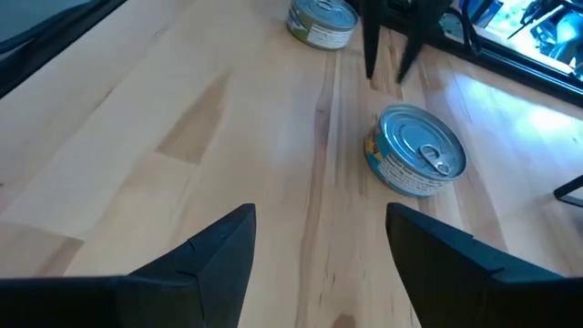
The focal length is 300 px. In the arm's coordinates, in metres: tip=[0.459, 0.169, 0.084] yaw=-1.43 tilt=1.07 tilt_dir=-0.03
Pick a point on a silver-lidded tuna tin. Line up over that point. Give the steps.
Silver-lidded tuna tin: at (419, 149)
Going straight down, the gripper lands at: (270, 287)
Offset right in the picture ~ 0.113 m
Offset up in the picture ~ 0.111 m
Picture right, in the arm's axes = (cos(yaw), sin(yaw)) = (cos(-1.43), sin(-1.43)) = (0.140, -0.990)
Picture up, in the arm's axes = (-sin(yaw), cos(yaw)) = (0.990, 0.140)
Move = offset right * picture right + offset up * picture up = 0.113 * (0.140, -0.990) + 0.111 * (0.990, 0.140) = (0.126, -0.096) m
Target = tip + move = (0.459, 0.169) + (0.126, -0.096) = (0.585, 0.073) m
Distance to move = sqrt(0.126**2 + (-0.096)**2) = 0.158 m
Lined up to begin with (within 0.02 m)? 0.158 >= 0.02, so no
